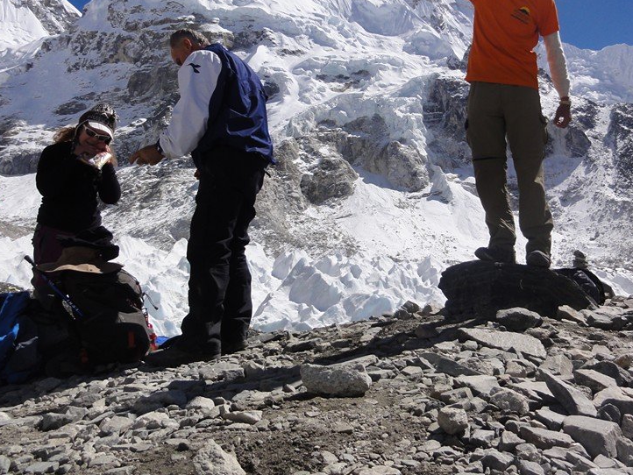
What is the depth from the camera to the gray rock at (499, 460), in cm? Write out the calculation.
Opposite edges: (484, 455), (512, 464)
Real span parallel to the image plane ≈ 8.1 cm
Span in the image = √((512 − 484)² + (464 − 455)²) = 29 px
Focal length ≈ 580 px
Depth = focal length × real span / span in the image = 580 × 8.1 / 29 = 162.0 cm
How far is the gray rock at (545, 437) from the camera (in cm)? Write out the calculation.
Opposite edges: (518, 432), (571, 445)
Real span parallel to the image plane ≈ 15.7 cm
Span in the image = √((571 − 518)² + (445 − 432)²) = 55 px
Depth = focal length × real span / span in the image = 580 × 15.7 / 55 = 165.6 cm
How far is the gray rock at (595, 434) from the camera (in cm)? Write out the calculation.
Opposite edges: (562, 426), (620, 436)
Real span parallel to the image plane ≈ 17.3 cm
Span in the image = √((620 − 562)² + (436 − 426)²) = 59 px
Depth = focal length × real span / span in the image = 580 × 17.3 / 59 = 170.1 cm
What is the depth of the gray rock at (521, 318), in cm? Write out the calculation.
Opposite edges: (495, 317), (542, 322)
Real span parallel to the image plane ≈ 25.1 cm
Span in the image = √((542 − 495)² + (322 − 317)²) = 47 px
Depth = focal length × real span / span in the image = 580 × 25.1 / 47 = 309.7 cm
